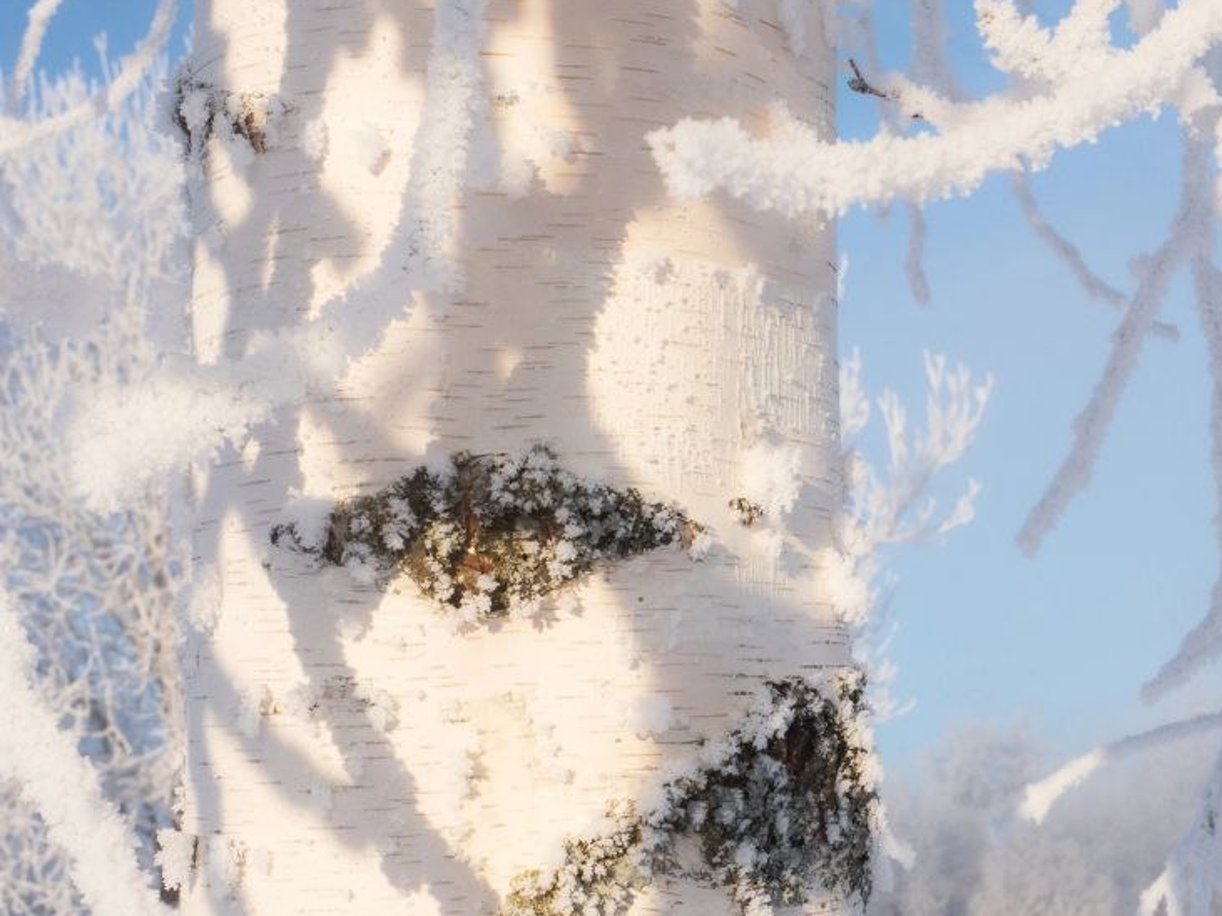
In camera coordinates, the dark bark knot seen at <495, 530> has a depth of 73cm.
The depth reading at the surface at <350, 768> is 74cm.
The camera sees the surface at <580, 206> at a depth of 75cm.
